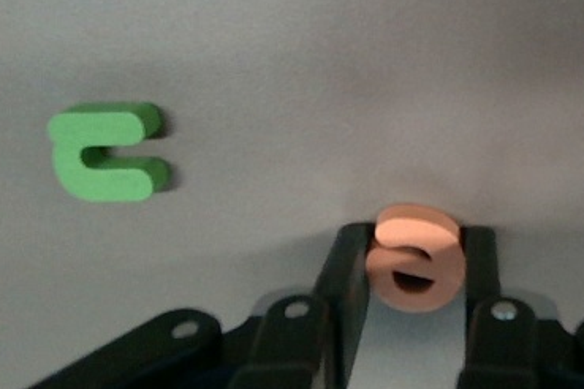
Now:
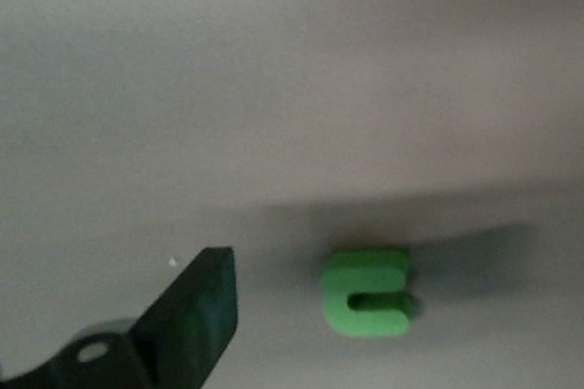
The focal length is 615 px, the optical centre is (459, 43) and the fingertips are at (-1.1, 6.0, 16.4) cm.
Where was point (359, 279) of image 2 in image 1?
[92, 129]
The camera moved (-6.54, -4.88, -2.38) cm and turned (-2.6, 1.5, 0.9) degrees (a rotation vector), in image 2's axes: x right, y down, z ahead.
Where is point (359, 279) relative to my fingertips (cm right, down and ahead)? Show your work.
In image 1: (92, 129)
Lens distortion: small
With the camera's turn undone = (92, 129) rotated by (2.6, -1.5, -0.9) degrees = (73, 108)
Parallax in x = 73 - 359 = -286 px
Pixels from centre = 73 - 459 = -386 px
Depth = (focal length × move right - pixels from centre × move ahead) / parallax = (615 × (-6.54) - (-386) × (-2.38)) / (-286) = (-4022.1 - 918.68) / (-286) = -4940.78 / (-286) = 17.3 cm
Right of the camera = (x - centre x) × depth / focal length = (359 - 459) × 17.3 / 615 = -2.8 cm
Down from the camera = (y - centre y) × depth / focal length = (279 - 43) × 17.3 / 615 = 6.6 cm
Offset = (right, down, depth) - fingertips = (-2.8, 6.6, 17.3) - (-1.1, 6.0, 16.4) = (-1.7, 0.6, 0.9) cm
Between the fingers? maybe
